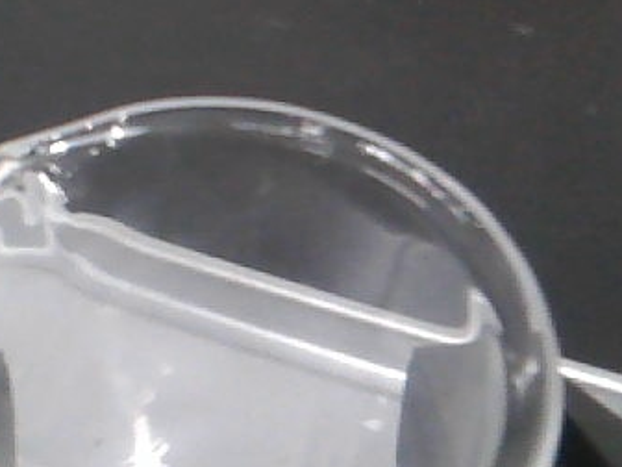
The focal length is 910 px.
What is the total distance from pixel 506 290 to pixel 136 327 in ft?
0.261

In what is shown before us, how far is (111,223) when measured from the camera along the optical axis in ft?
0.372

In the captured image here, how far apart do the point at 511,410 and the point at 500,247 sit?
18mm

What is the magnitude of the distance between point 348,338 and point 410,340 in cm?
7.4

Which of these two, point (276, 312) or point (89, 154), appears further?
point (276, 312)

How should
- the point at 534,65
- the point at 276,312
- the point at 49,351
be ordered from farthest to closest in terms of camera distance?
the point at 534,65 → the point at 276,312 → the point at 49,351

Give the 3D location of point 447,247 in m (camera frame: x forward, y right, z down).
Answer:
(0.107, 0.015, 0.001)

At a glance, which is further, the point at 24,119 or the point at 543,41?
the point at 543,41

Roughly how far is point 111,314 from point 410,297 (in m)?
0.048

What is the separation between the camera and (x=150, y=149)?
0.114 m

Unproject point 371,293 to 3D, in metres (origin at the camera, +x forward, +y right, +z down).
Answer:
(0.117, 0.007, 0.007)

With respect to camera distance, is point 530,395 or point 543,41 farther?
point 543,41

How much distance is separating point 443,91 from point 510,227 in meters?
0.048

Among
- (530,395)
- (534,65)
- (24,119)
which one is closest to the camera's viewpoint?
(530,395)

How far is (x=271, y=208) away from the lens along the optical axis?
0.388 ft

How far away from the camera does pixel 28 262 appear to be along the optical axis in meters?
0.110

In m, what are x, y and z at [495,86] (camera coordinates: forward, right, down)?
(0.244, 0.048, -0.039)

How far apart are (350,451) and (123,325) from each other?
5.9 centimetres

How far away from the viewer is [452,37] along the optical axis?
0.846 ft

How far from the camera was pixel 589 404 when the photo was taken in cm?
9.9

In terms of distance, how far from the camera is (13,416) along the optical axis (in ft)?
0.376

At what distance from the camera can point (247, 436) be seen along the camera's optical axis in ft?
0.575

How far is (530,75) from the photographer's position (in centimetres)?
25.0
